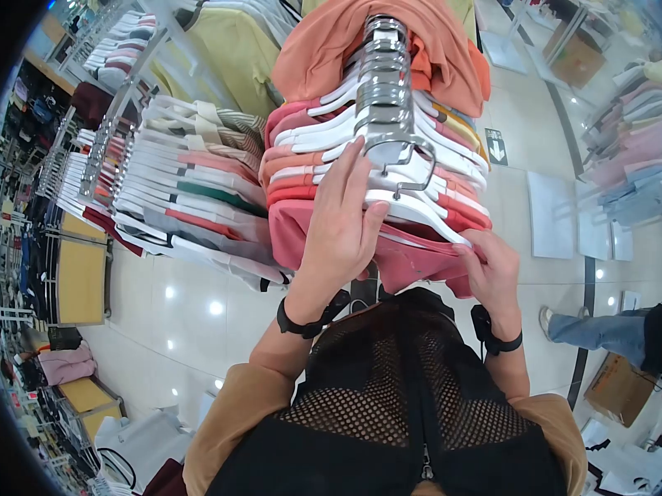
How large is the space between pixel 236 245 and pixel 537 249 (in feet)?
5.480

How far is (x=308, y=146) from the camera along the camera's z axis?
1.218 ft

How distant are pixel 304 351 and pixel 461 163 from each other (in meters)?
0.379

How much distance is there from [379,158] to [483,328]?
32.3cm

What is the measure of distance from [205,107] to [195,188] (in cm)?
17.5

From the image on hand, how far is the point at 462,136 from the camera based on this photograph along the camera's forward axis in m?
0.364

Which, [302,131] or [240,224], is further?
[240,224]

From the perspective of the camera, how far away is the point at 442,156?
0.335 meters

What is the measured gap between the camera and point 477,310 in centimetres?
35.6

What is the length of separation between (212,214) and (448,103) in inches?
18.00

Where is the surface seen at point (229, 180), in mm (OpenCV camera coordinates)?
(-201, -129, 459)

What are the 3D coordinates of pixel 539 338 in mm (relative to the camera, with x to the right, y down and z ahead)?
(1496, 685, 1309)

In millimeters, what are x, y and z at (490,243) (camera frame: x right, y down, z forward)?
(185, -5, 257)

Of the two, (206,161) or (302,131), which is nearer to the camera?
(302,131)

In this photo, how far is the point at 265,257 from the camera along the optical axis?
0.565m

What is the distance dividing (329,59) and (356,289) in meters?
1.187

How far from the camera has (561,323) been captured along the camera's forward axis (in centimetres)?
100.0

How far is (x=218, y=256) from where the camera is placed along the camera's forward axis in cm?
45.0

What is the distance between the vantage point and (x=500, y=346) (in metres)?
0.300

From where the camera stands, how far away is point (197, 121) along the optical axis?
0.436 meters
